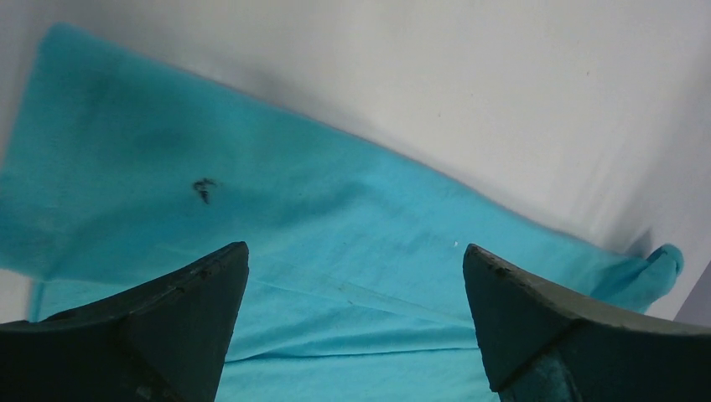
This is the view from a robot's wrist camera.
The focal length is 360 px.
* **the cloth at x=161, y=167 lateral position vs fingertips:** Left: 81 mm.
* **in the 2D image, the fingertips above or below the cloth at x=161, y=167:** Below.
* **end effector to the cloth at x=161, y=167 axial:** 28 mm.
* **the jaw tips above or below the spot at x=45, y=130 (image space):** Below.
